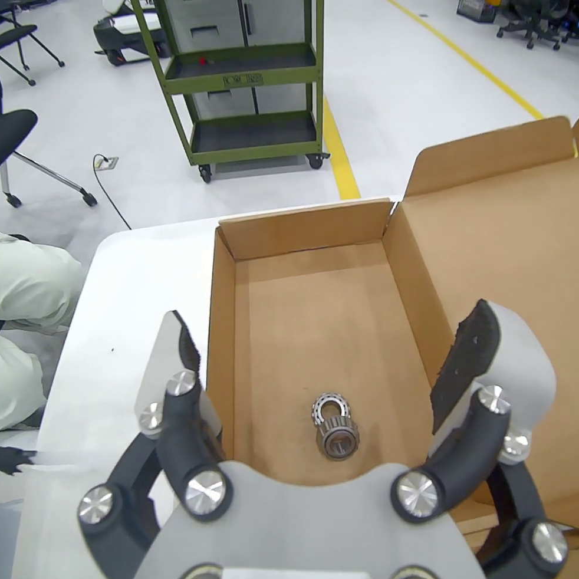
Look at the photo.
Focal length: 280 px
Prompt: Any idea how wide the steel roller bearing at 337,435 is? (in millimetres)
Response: Roughly 33 mm.

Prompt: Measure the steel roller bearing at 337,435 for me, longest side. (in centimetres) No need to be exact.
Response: I'd put the steel roller bearing at 337,435 at 6 cm.

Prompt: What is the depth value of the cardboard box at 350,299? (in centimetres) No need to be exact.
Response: Its depth is about 33 cm.

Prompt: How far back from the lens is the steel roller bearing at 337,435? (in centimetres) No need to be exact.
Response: About 24 cm.

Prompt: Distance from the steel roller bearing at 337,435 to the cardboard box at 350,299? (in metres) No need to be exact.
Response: Estimated: 0.15 m.

